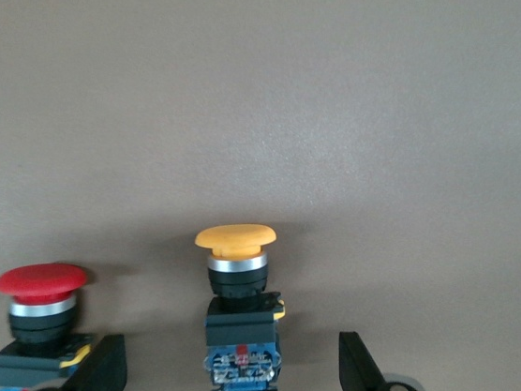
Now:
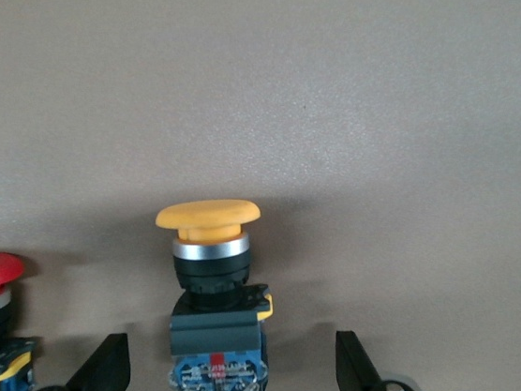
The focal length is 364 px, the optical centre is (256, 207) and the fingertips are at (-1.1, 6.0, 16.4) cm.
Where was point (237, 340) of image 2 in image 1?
[257, 335]
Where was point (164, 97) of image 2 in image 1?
[198, 143]
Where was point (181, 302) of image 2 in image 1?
[213, 304]
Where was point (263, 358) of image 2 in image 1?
[277, 349]
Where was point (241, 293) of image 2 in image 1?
[260, 299]
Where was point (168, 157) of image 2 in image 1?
[201, 190]
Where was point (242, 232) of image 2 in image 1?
[261, 250]
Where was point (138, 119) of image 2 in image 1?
[177, 159]
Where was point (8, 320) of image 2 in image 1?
[74, 318]
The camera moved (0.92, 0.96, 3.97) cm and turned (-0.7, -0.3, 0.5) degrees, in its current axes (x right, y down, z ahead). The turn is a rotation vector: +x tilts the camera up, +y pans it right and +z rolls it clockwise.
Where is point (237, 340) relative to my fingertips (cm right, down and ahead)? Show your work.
Same point in image 1: (257, 335)
Lens distortion: small
With the camera's turn undone = (257, 335) rotated by (0.7, 0.3, -0.5) degrees = (260, 330)
Parallax in x = 260 - 237 = 23 px
Pixels from centre = 260 - 256 = 4 px
Depth = (focal length * move right - pixels from centre * move ahead) / parallax = (364 * 0.92 - 4 * 3.97) / 23 = (334.88 - 15.88) / 23 = 319 / 23 = 13.9 cm
Right of the camera = (x - centre x) * depth / focal length = (237 - 256) * 13.9 / 364 = -0.7 cm
Down from the camera = (y - centre y) * depth / focal length = (340 - 207) * 13.9 / 364 = 5.1 cm
Offset = (right, down, depth) - fingertips = (-0.7, 5.1, 13.9) - (-1.1, 6.0, 16.4) = (0.4, -0.9, -2.5) cm
Between the fingers? maybe
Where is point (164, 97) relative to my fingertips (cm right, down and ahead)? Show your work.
Same point in image 1: (198, 143)
Lens distortion: small
With the camera's turn undone = (198, 143) rotated by (0.7, 0.3, -0.5) degrees = (199, 139)
Parallax in y = 139 - 97 = 42 px
Pixels from centre = 139 - 207 = -68 px
Depth = (focal length * move down - pixels from centre * move ahead) / parallax = (364 * 0.96 - (-68) * 3.97) / 42 = (349.44 - (-269.96)) / 42 = 619.4 / 42 = 14.7 cm
Right of the camera = (x - centre x) * depth / focal length = (164 - 256) * 14.7 / 364 = -3.7 cm
Down from the camera = (y - centre y) * depth / focal length = (97 - 207) * 14.7 / 364 = -4.4 cm
Offset = (right, down, depth) - fingertips = (-3.7, -4.4, 14.7) - (-1.1, 6.0, 16.4) = (-2.6, -10.4, -1.7) cm
Between the fingers? no
